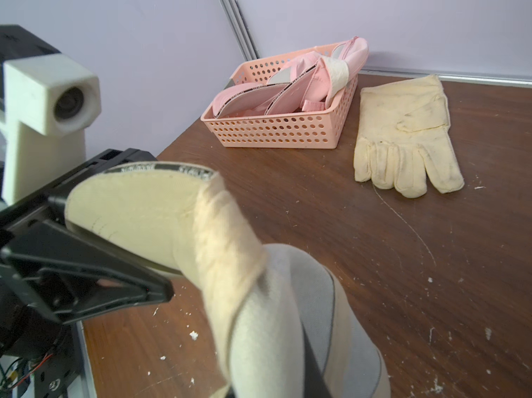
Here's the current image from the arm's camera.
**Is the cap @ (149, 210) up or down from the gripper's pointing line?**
up

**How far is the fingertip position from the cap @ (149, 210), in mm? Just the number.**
66

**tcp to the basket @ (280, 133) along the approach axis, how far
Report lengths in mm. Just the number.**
372

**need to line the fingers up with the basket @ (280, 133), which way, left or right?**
right

